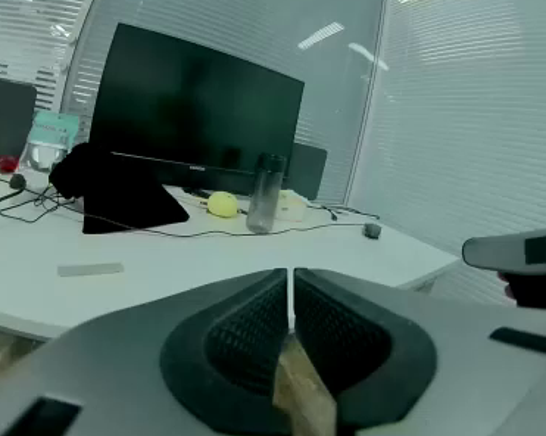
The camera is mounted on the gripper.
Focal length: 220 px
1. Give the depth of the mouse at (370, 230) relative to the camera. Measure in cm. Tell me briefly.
Roughly 68.5 cm.
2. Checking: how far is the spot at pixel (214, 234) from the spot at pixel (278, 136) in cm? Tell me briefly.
roughly 39.2 cm
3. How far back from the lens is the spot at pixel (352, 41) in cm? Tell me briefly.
The spot at pixel (352, 41) sits about 81.6 cm away.
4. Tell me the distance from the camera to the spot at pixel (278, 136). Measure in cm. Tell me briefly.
Looks like 69.6 cm.
